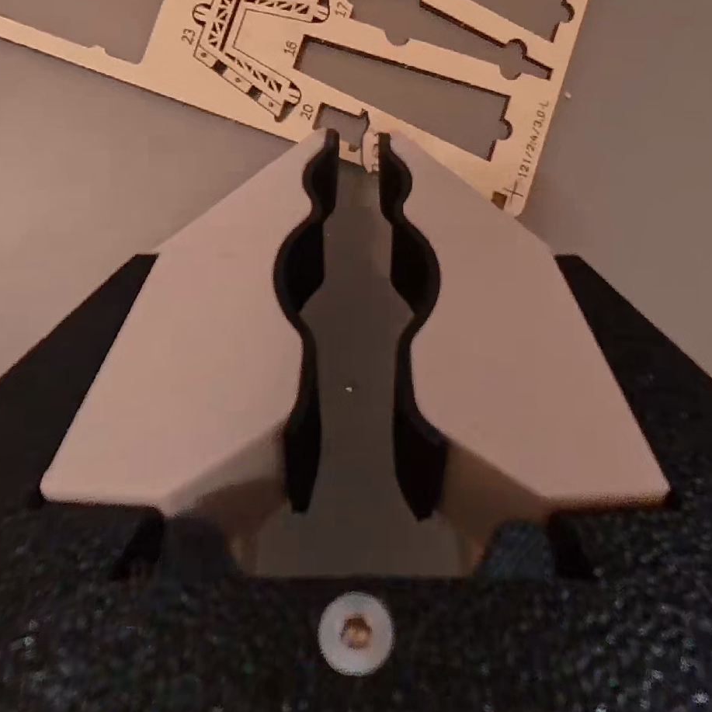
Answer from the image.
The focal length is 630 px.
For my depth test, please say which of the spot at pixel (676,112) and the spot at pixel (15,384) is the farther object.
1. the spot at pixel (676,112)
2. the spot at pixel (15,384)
1
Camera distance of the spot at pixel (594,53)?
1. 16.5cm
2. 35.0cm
1
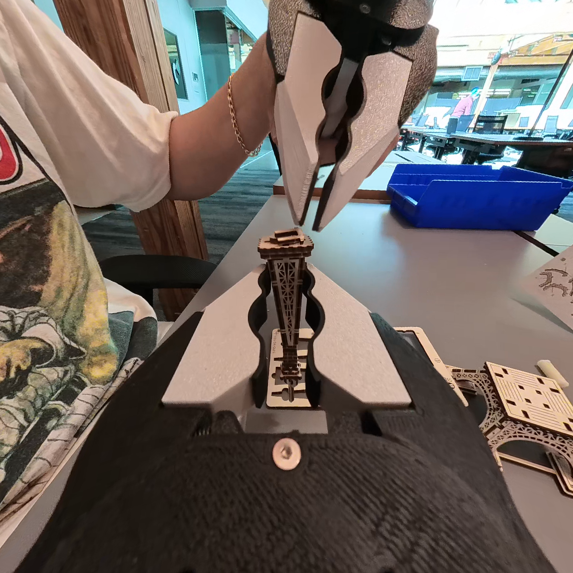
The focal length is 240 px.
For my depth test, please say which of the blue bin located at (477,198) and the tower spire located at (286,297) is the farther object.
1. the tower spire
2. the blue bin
2
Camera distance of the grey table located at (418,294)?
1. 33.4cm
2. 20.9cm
1
